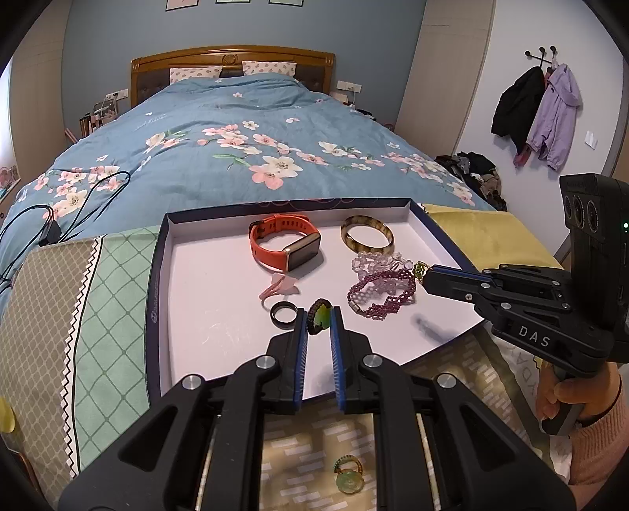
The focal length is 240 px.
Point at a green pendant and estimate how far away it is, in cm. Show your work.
Position in the image: (319, 317)
Edge pixels: (317, 333), (321, 298)
Size in the image = sqrt((321 - 317)**2 + (333 - 298)**2) = 35 px
Actual size ~ 1.9 cm
Distance from the camera = focal length * actual size / size in the image = 240 * 1.9 / 35 = 13.0 cm
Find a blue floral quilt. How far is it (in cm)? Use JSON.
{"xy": [236, 130], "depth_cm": 64.5}
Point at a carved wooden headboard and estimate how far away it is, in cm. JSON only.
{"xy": [232, 59], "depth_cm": 139.6}
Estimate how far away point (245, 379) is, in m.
0.068
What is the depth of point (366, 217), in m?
0.283
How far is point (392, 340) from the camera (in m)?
0.180
